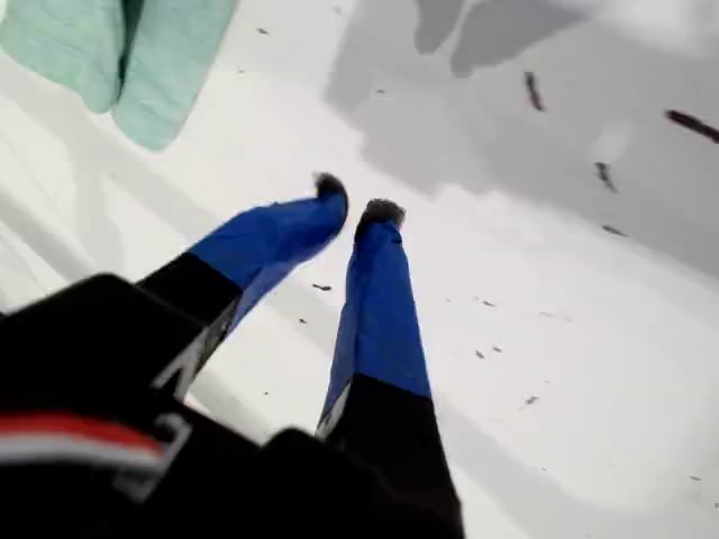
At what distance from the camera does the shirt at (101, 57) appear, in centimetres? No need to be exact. 31 cm.
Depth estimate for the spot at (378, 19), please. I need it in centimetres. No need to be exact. 20 cm or so.
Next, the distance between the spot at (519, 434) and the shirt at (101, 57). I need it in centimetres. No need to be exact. roughly 30 cm
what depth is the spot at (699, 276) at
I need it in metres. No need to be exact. Its depth is about 0.18 m.
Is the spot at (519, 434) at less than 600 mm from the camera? Yes.
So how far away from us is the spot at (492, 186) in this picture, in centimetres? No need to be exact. Roughly 21 cm from the viewpoint.
